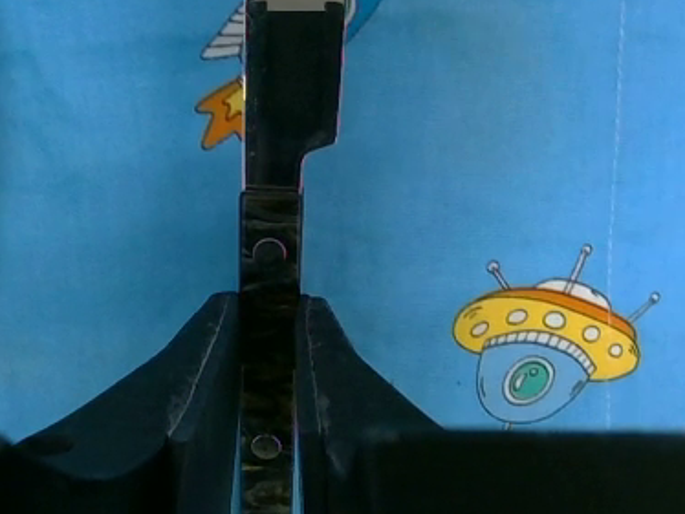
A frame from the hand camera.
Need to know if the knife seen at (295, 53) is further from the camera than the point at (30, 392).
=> no
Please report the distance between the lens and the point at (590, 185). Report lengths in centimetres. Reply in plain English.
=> The point at (590, 185) is at a depth of 17.8 cm.
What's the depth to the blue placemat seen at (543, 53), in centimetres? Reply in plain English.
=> The blue placemat seen at (543, 53) is at a depth of 16.4 cm.
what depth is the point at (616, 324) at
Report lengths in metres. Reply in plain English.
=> The point at (616, 324) appears at a camera distance of 0.193 m.
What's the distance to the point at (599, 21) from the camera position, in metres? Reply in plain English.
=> Along the camera's viewing axis, the point at (599, 21) is 0.166 m out.
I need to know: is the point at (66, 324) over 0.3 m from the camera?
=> no
